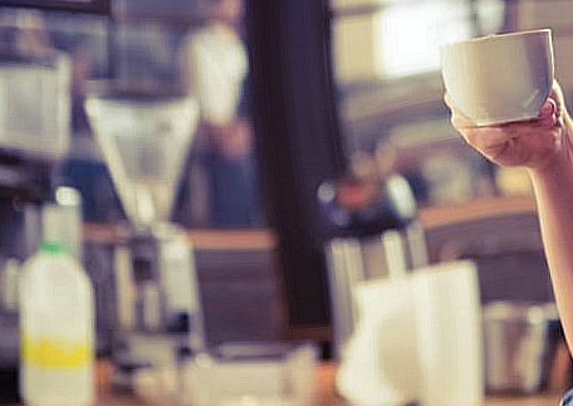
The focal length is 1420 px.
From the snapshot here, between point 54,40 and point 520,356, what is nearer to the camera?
point 520,356

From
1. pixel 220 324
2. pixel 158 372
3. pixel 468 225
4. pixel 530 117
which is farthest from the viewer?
pixel 220 324

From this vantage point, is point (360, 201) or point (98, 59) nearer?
point (360, 201)

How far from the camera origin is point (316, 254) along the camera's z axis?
2.99 metres

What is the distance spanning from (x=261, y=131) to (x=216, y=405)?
108 cm

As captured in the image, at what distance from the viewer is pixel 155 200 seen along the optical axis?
8.29ft

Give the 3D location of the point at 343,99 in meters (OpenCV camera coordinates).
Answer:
(0.15, -0.27, 3.75)

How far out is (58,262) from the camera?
7.09 feet

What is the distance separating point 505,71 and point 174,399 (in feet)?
4.13

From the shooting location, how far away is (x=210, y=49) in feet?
12.2

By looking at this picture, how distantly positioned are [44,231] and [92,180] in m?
1.29

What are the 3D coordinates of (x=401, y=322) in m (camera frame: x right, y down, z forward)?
(0.17, 0.18, 2.13)

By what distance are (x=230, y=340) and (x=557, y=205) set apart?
2294 mm

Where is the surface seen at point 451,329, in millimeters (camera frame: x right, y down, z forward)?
(248, 191, 2126)

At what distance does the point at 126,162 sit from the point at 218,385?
55cm

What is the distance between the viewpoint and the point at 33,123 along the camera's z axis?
8.21 feet

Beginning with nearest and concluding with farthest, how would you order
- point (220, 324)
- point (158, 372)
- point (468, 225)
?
point (158, 372) → point (468, 225) → point (220, 324)

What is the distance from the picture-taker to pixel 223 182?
412 cm

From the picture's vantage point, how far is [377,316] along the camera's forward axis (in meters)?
2.14

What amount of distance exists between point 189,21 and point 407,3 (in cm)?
55

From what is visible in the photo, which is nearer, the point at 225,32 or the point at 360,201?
the point at 360,201

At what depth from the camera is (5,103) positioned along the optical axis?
2515 mm

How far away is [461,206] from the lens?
109 inches
